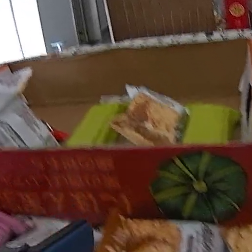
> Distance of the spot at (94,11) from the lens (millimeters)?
roughly 4040 millimeters
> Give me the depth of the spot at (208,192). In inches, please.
roughly 8 inches
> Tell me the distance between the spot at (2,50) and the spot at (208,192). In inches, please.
roughly 120 inches
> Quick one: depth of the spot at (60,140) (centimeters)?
roughly 38 centimeters
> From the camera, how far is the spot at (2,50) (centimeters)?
roughly 295 centimeters
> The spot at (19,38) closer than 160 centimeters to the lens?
no
